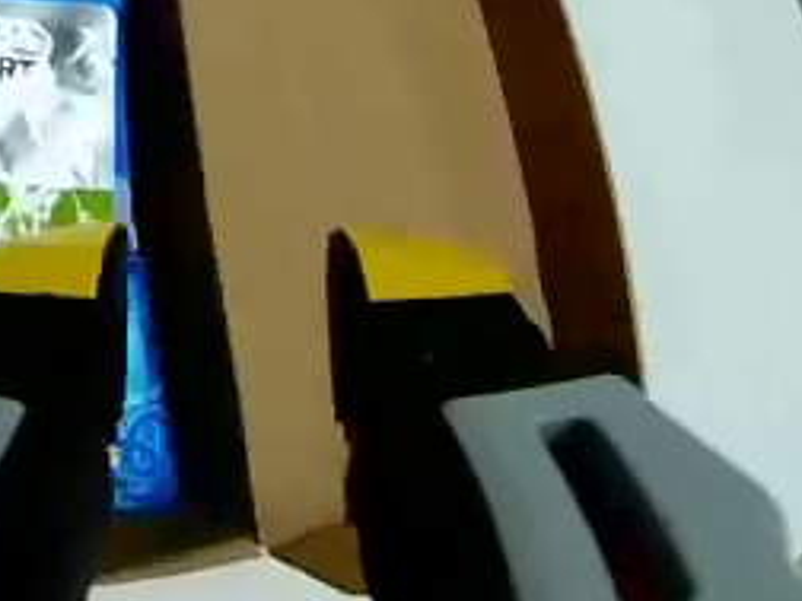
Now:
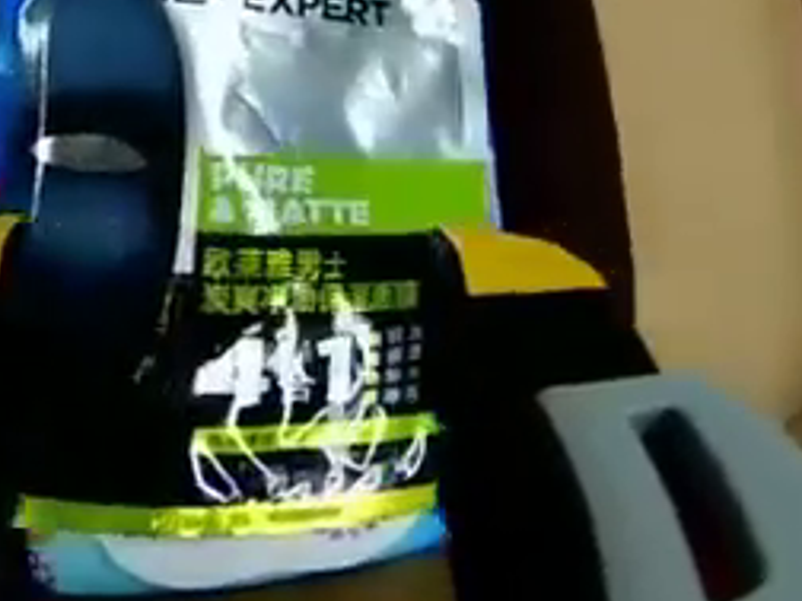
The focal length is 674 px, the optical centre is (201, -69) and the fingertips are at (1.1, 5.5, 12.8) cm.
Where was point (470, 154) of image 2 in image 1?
[98, 179]
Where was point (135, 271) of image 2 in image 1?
out of view
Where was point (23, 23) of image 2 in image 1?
out of view
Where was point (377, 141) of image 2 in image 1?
[16, 165]
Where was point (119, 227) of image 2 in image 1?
out of view
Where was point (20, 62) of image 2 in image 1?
out of view
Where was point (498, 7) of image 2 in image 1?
[139, 69]
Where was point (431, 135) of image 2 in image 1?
[63, 163]
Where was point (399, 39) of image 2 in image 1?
[40, 90]
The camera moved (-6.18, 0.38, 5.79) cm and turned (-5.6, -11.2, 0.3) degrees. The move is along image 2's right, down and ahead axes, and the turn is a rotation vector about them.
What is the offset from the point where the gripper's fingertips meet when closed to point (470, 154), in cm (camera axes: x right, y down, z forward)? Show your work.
Match in image 1: (98, 179)
Lens distortion: too large to triangulate
Estimated depth ~ 15.9 cm
Right of the camera ~ 7.0 cm
Down from the camera ~ 5.8 cm
Offset = (right, down, depth) - fingertips = (7.0, 5.8, 15.9) - (1.1, 5.5, 12.8) = (5.9, 0.3, 3.1) cm
Would the fingertips close on that exact spot? no
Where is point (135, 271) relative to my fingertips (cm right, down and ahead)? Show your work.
Match in image 1: out of view, so can't triangulate
Estimated depth ~ 13.5 cm
Right of the camera ~ -1.5 cm
Down from the camera ~ 7.6 cm
Offset = (right, down, depth) - fingertips = (-1.5, 7.6, 13.5) - (1.1, 5.5, 12.8) = (-2.6, 2.1, 0.7) cm
Would the fingertips close on that exact spot? no
